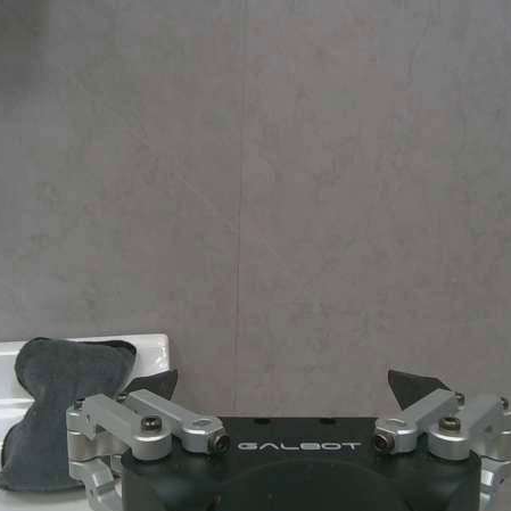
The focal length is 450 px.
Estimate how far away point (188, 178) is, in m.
0.458
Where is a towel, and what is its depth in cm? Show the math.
Location: (57, 411)
Edge pixels: (52, 491), (78, 341)
Apparent size = sqrt((78 - 52)^2 + (491 - 341)^2) = 152 px
Real size ≈ 13.7 cm
Distance from the camera = focal length * real size / apparent size = 450 * 13.7 / 152 = 40.6 cm
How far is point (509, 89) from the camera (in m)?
0.505
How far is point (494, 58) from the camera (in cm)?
49.0
